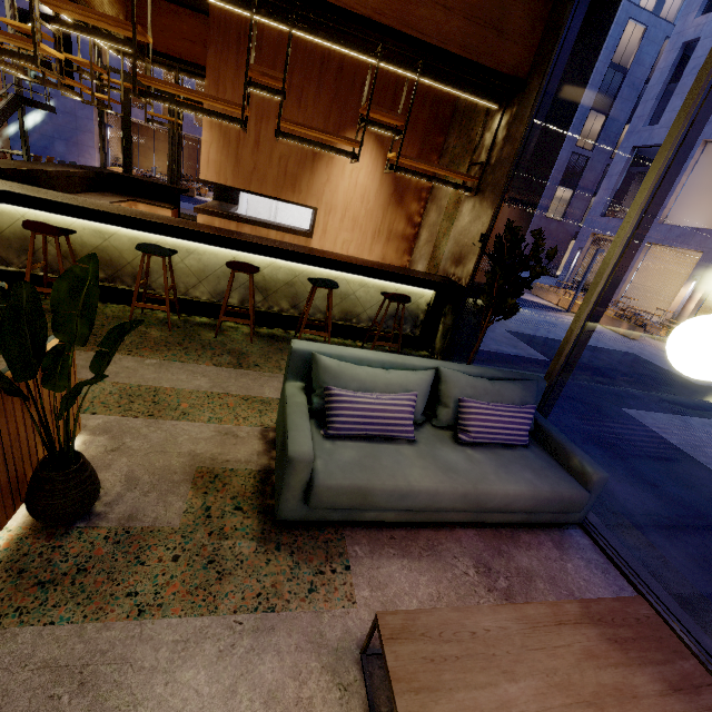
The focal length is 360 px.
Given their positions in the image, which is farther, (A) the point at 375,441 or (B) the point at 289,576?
(A) the point at 375,441

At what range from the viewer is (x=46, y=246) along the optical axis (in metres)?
3.99

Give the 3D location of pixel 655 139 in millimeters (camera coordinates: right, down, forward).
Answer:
(16791, -12118, 19938)

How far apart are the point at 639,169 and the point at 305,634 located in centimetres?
3390

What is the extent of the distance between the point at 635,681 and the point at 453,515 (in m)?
1.08

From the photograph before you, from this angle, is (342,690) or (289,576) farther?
(289,576)

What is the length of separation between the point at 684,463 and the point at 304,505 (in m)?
6.11

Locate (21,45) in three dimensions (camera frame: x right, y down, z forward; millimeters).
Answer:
(-3466, -3224, 3691)

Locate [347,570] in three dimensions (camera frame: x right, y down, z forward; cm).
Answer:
(-5, 126, 209)

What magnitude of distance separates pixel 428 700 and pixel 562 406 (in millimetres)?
5808

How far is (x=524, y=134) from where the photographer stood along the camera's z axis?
4270mm

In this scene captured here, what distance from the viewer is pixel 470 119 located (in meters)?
5.59

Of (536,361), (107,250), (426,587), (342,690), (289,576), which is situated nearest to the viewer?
(342,690)

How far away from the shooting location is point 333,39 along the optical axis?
4070 millimetres

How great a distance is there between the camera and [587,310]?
3117 mm

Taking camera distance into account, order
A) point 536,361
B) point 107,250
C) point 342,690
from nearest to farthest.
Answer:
1. point 342,690
2. point 107,250
3. point 536,361

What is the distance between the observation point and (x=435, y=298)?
548 centimetres

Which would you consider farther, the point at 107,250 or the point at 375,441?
the point at 107,250

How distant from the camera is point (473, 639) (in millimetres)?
1594

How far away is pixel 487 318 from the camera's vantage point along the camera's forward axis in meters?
3.70

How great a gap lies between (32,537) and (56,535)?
0.32ft

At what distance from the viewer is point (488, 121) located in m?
5.05

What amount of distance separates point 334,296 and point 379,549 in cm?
371
